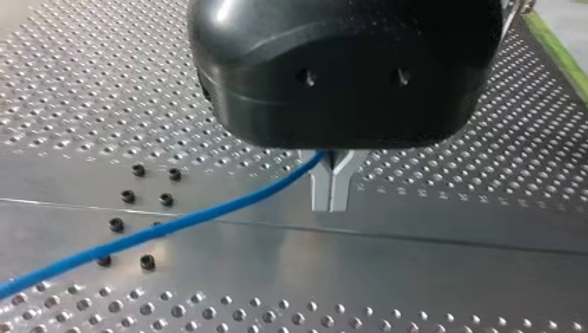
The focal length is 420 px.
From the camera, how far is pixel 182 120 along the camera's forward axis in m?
0.42

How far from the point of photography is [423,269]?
0.33 meters

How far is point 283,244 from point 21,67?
0.35 m

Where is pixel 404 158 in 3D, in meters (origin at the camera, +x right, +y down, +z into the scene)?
(0.107, -0.021, 0.429)

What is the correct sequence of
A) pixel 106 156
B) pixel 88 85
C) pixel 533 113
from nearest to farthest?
pixel 106 156, pixel 88 85, pixel 533 113

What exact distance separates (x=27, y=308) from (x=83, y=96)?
236 mm

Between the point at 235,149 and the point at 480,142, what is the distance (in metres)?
0.27

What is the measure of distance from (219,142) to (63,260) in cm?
17.3

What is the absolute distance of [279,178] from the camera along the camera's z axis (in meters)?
0.38

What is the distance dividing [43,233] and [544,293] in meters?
0.38

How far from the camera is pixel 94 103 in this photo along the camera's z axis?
42.2 centimetres

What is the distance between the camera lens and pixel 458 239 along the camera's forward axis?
1.186 ft

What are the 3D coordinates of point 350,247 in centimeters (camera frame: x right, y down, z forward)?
(4.1, 5.5, 33.8)

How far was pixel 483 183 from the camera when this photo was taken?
418mm

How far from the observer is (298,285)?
307mm

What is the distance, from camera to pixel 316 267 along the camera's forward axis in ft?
1.05

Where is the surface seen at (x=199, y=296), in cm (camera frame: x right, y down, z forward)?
(-6.8, 8.0, 29.0)

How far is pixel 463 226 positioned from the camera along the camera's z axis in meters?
0.37

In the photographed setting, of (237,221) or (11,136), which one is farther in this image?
(11,136)

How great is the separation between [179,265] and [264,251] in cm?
6.3

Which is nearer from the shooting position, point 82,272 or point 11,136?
point 82,272

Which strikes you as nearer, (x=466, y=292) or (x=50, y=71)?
(x=466, y=292)

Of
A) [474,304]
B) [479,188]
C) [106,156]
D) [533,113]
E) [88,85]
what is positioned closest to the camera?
[474,304]
